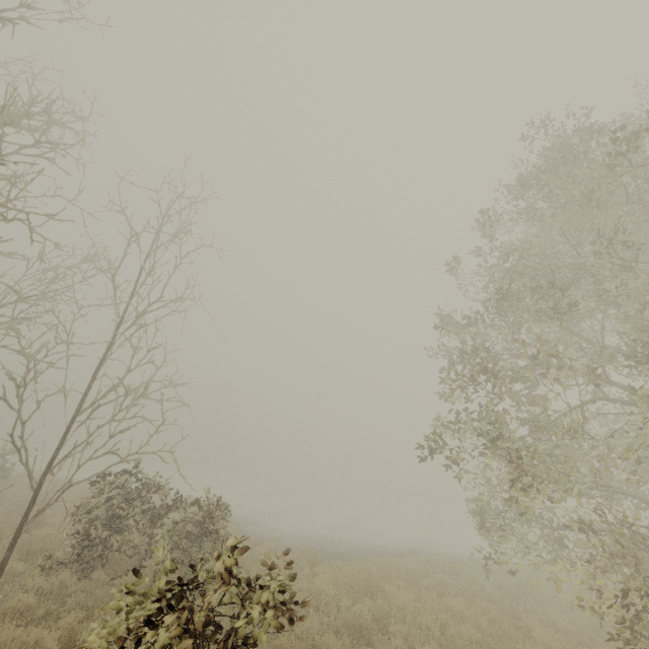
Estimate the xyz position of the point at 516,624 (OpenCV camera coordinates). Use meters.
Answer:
(5.51, 8.60, 9.31)

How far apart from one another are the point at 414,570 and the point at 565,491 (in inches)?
289

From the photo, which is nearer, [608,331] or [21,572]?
[21,572]

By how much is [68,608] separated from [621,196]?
55.4 ft

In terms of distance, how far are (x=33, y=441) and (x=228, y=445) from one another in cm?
3500

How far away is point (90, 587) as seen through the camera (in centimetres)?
707

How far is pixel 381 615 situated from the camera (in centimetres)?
815

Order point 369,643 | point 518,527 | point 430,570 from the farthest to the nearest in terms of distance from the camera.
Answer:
1. point 430,570
2. point 518,527
3. point 369,643

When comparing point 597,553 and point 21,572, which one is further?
point 21,572

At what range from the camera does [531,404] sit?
743 cm

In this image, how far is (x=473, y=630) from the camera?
26.8ft

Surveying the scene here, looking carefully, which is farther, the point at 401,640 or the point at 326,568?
the point at 326,568

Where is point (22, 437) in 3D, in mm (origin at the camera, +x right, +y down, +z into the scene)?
(-6068, 2274, 6527)

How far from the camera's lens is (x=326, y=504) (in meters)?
32.6

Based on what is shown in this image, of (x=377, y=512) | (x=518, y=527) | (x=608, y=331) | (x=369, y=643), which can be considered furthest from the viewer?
(x=377, y=512)

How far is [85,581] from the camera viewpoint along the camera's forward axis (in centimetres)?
780

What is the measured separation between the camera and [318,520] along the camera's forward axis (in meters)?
22.5

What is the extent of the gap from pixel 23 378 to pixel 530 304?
456 inches

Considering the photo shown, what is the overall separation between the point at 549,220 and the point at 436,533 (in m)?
24.7

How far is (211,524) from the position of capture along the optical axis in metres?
9.27

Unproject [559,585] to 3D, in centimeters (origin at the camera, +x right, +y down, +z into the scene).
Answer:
(453, 504, 626)

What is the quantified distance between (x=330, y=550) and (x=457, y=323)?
39.8 feet
